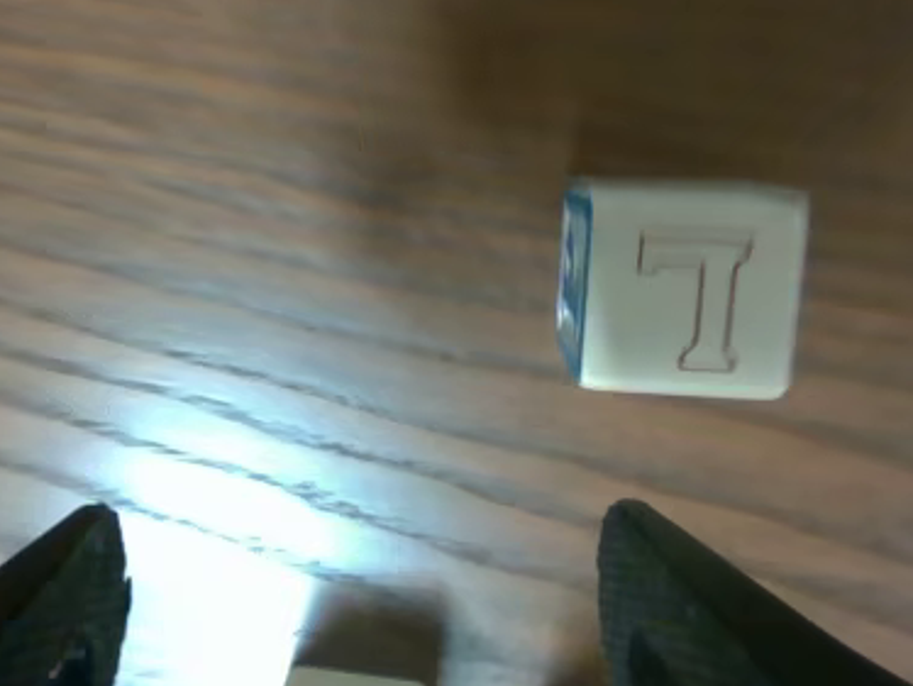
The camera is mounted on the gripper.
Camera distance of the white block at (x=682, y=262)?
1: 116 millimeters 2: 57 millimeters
1
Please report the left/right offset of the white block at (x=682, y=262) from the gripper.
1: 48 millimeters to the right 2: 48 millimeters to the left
1
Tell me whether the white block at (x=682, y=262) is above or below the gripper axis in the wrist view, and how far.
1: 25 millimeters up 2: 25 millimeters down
1
